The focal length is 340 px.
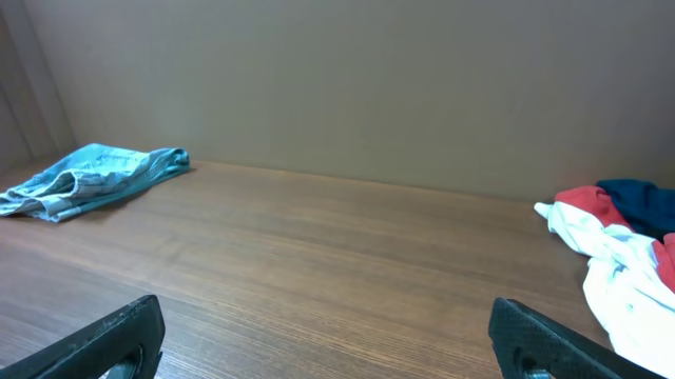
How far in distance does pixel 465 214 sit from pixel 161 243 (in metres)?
0.45

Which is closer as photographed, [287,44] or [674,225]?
[674,225]

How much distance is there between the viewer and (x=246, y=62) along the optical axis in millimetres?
645

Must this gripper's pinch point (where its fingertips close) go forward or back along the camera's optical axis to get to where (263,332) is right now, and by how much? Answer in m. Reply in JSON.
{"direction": "forward", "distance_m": 0.235}

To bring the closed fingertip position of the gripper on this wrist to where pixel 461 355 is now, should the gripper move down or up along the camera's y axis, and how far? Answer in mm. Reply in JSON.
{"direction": "down", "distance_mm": 113}

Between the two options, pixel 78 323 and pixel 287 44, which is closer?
pixel 78 323

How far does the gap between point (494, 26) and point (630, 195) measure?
297 millimetres

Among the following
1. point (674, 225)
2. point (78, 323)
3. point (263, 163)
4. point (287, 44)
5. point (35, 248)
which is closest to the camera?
point (78, 323)

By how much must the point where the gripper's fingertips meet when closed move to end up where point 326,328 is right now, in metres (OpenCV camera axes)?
(-0.008, 0.102, 0.237)

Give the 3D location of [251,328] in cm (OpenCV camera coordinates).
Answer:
(-8.1, 13.8, 33.4)

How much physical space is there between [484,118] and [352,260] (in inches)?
12.29

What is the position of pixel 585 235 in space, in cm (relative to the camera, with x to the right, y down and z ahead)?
(31.8, 5.9, 42.9)

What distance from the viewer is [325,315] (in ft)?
1.14

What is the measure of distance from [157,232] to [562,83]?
0.62 metres

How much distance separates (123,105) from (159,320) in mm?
883

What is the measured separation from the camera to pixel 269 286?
39.0 centimetres

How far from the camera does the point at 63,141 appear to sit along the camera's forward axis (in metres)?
0.91

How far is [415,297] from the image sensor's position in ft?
1.21

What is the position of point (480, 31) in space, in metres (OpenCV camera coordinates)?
(0.209, -0.226, 0.487)

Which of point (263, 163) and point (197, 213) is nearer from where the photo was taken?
point (197, 213)

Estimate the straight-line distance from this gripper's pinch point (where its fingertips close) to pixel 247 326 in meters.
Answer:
0.28

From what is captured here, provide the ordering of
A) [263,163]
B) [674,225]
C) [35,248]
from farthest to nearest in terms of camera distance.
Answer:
[263,163]
[35,248]
[674,225]

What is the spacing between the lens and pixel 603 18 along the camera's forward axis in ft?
1.42

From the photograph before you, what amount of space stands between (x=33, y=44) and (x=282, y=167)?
697 millimetres

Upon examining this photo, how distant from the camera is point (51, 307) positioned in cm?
36.8

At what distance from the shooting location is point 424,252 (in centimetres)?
44.3

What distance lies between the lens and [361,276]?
15.90 inches
